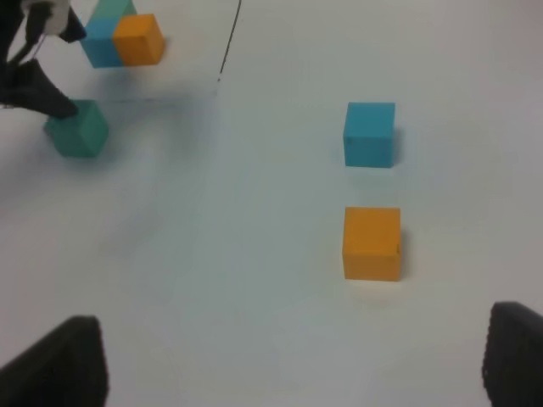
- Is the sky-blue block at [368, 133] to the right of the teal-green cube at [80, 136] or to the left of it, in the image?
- right
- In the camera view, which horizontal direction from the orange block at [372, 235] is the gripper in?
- left
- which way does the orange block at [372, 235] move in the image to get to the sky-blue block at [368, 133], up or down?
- up
